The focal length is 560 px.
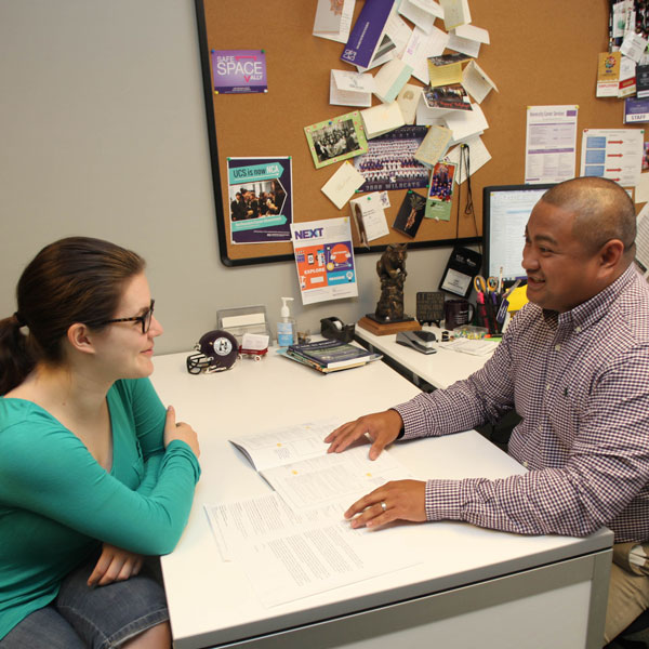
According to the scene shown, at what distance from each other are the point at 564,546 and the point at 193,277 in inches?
59.3

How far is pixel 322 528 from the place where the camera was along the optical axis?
1005 millimetres

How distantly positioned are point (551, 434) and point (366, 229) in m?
1.18

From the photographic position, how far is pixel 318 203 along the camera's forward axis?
2.11 meters

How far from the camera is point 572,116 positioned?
2332 mm

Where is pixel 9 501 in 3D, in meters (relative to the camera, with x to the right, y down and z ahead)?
(-0.52, 0.29, 0.93)

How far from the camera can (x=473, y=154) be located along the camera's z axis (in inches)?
88.3

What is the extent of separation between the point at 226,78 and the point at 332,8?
45 cm

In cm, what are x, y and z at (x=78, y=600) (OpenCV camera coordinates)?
(-44, 50, 101)

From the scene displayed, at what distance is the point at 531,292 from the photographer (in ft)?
3.97

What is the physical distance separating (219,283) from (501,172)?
124 centimetres

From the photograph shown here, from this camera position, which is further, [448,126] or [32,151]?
[448,126]

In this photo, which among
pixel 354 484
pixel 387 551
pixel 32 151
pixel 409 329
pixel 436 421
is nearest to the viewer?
pixel 387 551

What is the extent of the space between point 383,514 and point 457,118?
1699mm

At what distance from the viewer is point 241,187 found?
2.00 m

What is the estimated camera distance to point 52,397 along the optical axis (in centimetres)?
102

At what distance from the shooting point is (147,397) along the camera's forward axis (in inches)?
51.2

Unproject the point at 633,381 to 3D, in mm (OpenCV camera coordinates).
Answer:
(558, 103, 1008)

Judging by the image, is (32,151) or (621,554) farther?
(32,151)

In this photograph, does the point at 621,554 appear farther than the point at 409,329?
No

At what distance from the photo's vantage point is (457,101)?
7.02ft

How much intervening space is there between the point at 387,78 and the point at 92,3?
1.02 metres

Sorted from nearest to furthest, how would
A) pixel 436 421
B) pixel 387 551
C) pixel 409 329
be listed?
pixel 387 551 → pixel 436 421 → pixel 409 329
